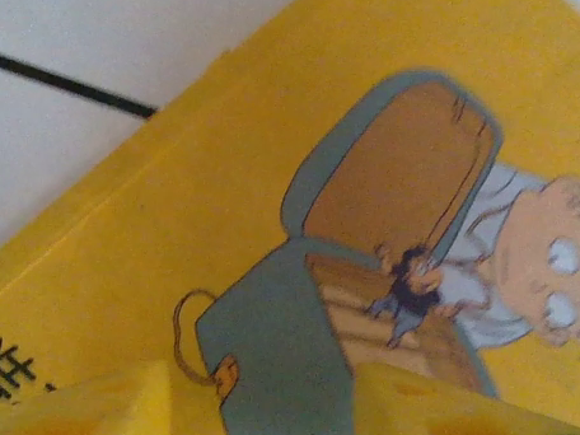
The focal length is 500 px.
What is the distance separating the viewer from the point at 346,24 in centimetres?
12.2

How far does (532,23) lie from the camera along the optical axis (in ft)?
0.42

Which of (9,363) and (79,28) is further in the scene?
(79,28)

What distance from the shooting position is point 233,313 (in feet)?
0.36

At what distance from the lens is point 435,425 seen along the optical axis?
7.3 centimetres

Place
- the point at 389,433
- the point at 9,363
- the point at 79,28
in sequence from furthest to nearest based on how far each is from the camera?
the point at 79,28 → the point at 9,363 → the point at 389,433

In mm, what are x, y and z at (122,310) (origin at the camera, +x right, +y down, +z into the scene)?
(-37, 21, 109)

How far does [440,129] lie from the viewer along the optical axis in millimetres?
121

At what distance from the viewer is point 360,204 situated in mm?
116

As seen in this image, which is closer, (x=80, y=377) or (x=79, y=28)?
(x=80, y=377)

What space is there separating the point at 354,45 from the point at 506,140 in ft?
0.14

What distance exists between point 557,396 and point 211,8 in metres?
0.12

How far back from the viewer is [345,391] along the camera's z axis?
0.11 metres

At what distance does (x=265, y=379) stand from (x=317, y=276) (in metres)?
0.03

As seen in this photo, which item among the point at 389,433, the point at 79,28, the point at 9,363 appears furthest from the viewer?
the point at 79,28

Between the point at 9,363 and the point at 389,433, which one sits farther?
the point at 9,363

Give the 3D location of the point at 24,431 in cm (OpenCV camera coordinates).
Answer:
(-3.6, 2.9, 6.6)

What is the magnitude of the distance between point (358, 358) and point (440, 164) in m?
0.05

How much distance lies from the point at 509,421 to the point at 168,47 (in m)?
0.11

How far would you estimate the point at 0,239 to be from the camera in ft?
0.38

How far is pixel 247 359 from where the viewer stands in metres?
0.11

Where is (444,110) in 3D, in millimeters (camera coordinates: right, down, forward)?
(36, -26, 121)

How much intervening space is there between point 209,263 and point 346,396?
41 millimetres
